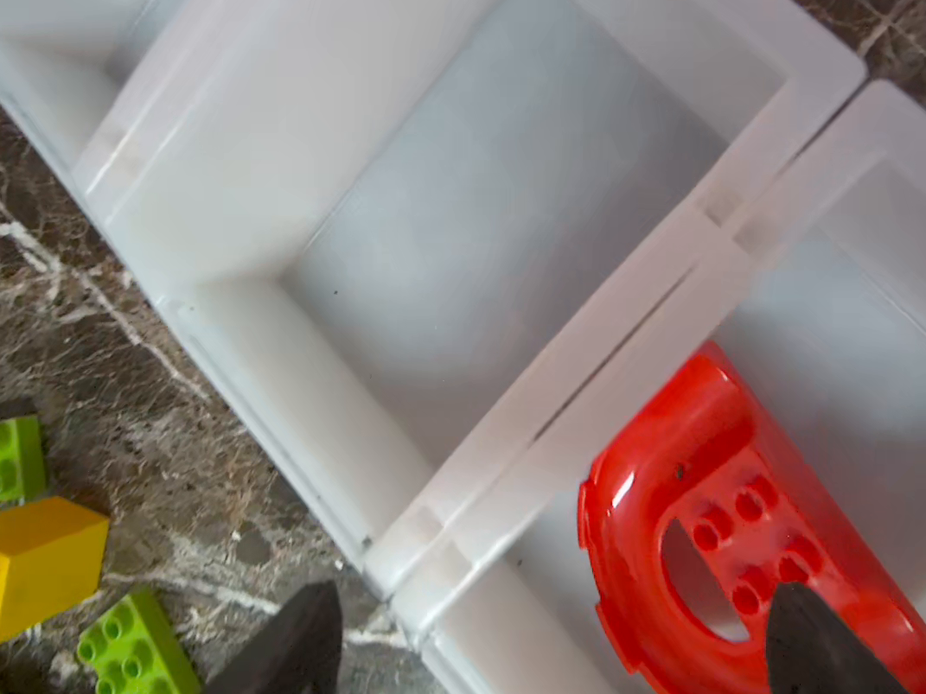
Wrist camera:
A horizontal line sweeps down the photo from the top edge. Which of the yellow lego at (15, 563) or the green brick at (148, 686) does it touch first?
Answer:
the yellow lego
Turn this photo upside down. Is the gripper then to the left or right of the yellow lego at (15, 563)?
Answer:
left
